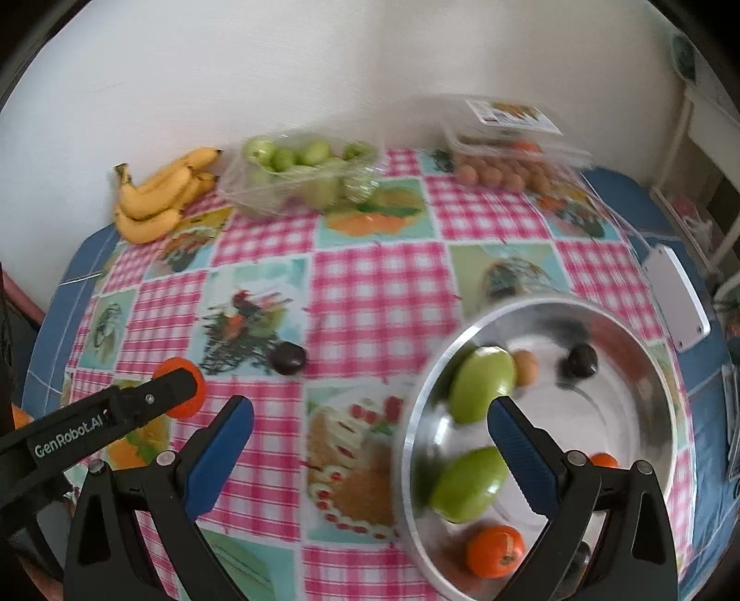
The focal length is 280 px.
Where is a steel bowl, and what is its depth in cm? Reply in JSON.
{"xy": [595, 424], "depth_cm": 16.0}
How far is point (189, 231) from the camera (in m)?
0.33
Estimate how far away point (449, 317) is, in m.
0.22
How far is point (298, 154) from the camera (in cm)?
32.5
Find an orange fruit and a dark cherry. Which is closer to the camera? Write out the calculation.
Orange fruit: at (499, 539), depth ≈ 11.5 cm
Dark cherry: at (286, 358), depth ≈ 20.1 cm
Compare the depths: 11.5 < 20.1
Closer to the camera: orange fruit
